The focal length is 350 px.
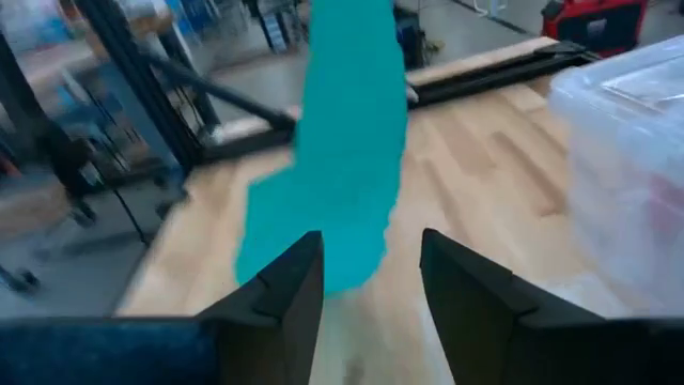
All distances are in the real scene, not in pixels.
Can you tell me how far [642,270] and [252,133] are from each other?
25.21 inches

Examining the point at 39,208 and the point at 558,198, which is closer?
the point at 558,198

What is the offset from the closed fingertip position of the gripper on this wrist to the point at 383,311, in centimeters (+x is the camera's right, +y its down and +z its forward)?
(2.9, 9.4, 21.1)

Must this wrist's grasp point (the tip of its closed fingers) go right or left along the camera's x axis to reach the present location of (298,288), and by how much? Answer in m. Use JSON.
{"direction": "left", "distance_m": 0.019}

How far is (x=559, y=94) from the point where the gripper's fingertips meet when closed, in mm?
221

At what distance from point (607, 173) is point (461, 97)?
40.7cm

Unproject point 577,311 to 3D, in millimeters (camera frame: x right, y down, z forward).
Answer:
(42, 21, 60)

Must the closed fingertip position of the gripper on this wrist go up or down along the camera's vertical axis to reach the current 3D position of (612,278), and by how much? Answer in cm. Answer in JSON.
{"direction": "down", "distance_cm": 5.5}

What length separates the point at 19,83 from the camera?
615 mm

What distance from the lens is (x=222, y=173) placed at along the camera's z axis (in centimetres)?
63.6

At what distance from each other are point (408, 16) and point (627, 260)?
8.097 feet

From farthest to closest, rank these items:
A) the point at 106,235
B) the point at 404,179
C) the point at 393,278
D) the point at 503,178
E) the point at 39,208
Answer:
the point at 106,235 → the point at 39,208 → the point at 404,179 → the point at 503,178 → the point at 393,278

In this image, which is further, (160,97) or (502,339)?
(160,97)

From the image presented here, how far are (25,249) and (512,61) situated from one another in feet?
9.497

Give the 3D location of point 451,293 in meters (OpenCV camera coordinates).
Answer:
(0.026, 0.025, 0.082)

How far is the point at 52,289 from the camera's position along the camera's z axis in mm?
1791

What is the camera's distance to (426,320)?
0.988 feet

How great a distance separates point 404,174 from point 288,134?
0.880 feet

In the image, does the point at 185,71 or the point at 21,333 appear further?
the point at 185,71

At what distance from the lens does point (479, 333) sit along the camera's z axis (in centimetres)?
7.0

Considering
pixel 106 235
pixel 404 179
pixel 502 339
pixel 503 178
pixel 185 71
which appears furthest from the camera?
pixel 106 235

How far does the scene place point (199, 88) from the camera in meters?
0.592

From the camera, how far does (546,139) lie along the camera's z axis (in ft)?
1.503

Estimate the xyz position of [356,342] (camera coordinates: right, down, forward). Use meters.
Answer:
(0.014, 0.134, 0.303)

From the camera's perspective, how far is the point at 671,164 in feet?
0.584

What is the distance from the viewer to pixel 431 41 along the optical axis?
10.928 feet

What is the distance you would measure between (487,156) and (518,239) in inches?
6.10
